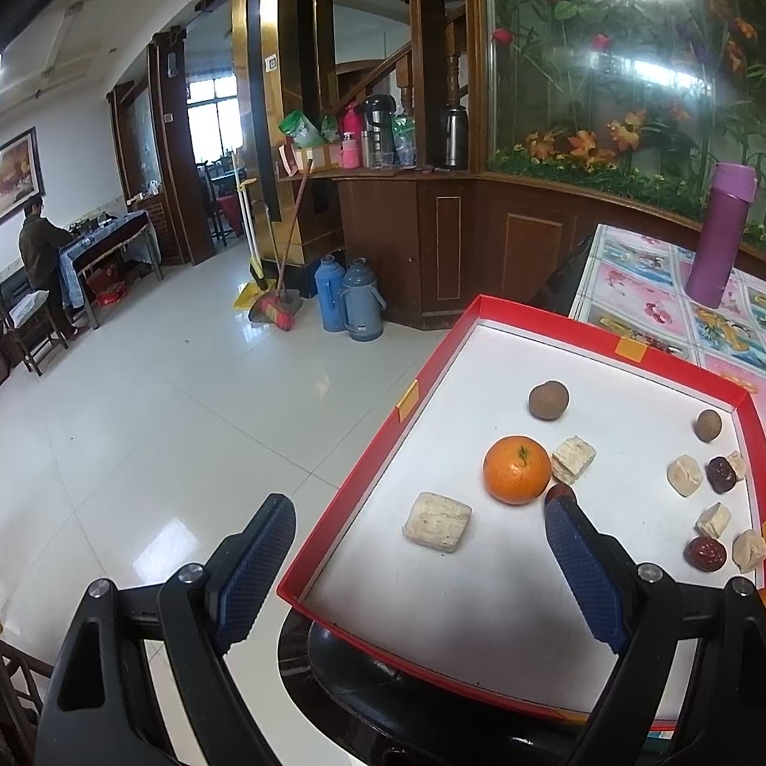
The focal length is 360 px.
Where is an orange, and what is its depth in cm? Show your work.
Pixel: (517, 466)
Endpoints: (517, 435), (517, 504)
Apparent size = 504 - 435 = 69 px
Real size: about 3.4 cm
Depth = focal length * real size / apparent size = 360 * 3.4 / 69 = 17.7 cm
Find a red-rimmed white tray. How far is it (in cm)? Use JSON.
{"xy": [484, 620], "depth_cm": 13.9}
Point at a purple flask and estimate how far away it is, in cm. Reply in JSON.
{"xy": [710, 277], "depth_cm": 36.8}
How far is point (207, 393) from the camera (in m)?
1.462
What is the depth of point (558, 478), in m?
0.183
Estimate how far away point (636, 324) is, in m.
0.341
